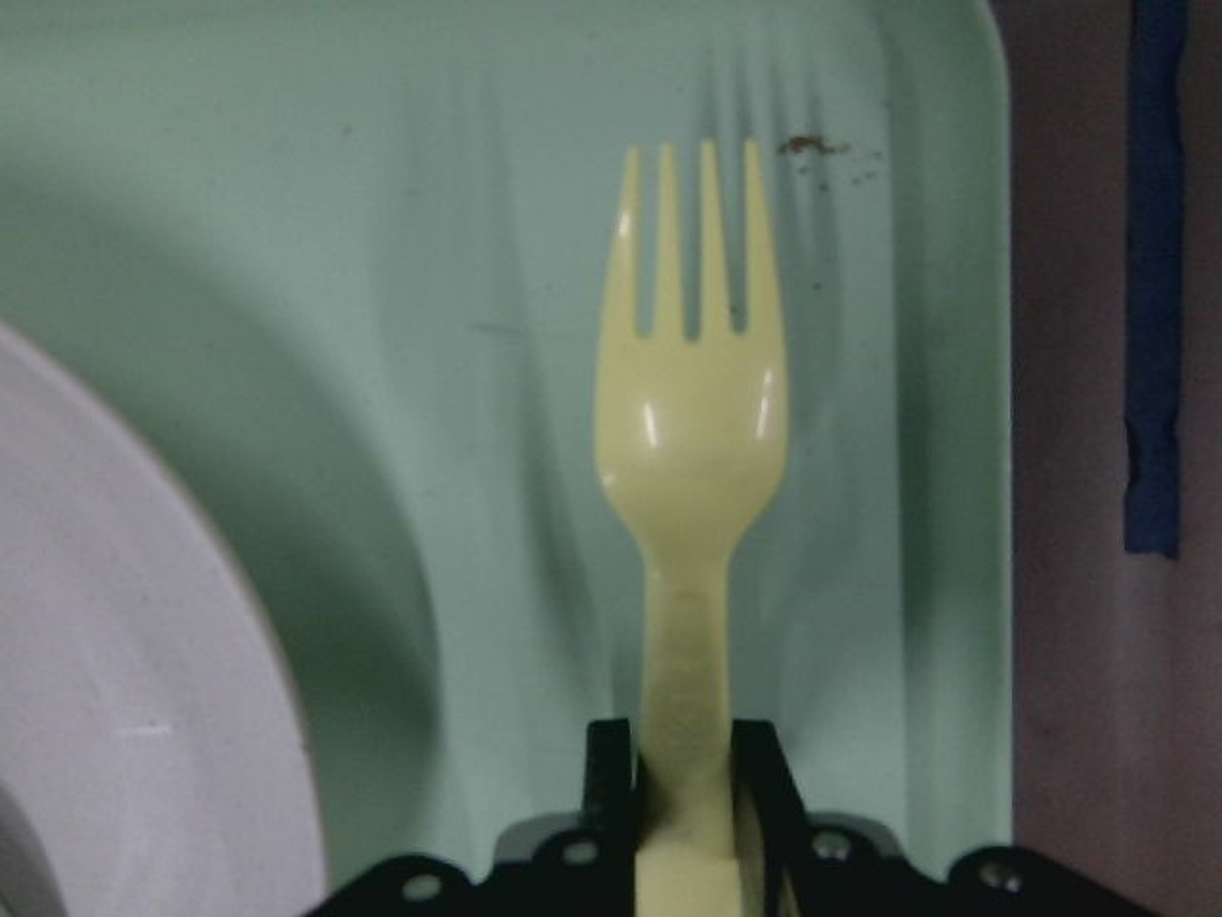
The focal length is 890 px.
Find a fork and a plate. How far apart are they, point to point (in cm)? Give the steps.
Fork: pixel (690, 409), depth: about 14.0 cm
Plate: pixel (159, 788), depth: about 15.6 cm
Gap in the image plane: about 11.3 cm
Depth gap = 15.6 - 14.0 = 1.6 cm
Total distance = sqrt(gap in the image plane^2 + depth gap^2) = sqrt(11.3^2 + 1.6^2) = 11.4 cm
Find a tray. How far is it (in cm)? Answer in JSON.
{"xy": [308, 230], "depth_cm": 14.6}
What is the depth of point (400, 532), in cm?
15.5
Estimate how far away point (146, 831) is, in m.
0.16
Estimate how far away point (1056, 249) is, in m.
0.15
